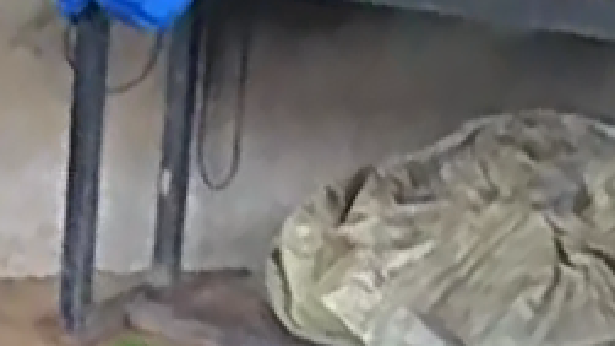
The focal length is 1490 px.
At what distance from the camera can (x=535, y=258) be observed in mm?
1537

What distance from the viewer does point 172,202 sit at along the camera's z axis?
5.528ft

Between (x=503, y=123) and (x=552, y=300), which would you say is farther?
(x=503, y=123)

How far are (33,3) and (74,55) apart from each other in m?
0.175

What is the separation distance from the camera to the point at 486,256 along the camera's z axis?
5.017 feet

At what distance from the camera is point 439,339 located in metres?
1.462

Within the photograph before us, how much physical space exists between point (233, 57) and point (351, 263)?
263 millimetres

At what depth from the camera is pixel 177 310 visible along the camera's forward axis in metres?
1.587

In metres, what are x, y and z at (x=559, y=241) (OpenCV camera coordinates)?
(0.266, 0.073, 1.602)

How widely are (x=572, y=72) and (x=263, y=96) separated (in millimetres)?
344

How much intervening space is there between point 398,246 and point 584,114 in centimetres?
28.1

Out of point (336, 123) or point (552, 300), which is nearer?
point (552, 300)

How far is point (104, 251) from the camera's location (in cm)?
165.0

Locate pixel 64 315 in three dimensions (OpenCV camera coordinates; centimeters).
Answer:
(-24.7, 14.5, 150.6)

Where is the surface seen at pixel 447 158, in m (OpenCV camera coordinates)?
(0.161, -0.017, 1.749)

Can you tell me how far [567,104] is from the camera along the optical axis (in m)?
1.736

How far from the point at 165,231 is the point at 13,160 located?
0.189 meters

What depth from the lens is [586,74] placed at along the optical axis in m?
1.674

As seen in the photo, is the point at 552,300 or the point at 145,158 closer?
the point at 552,300

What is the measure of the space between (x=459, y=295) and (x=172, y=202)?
0.358m

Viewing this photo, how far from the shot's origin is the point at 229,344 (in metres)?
1.535
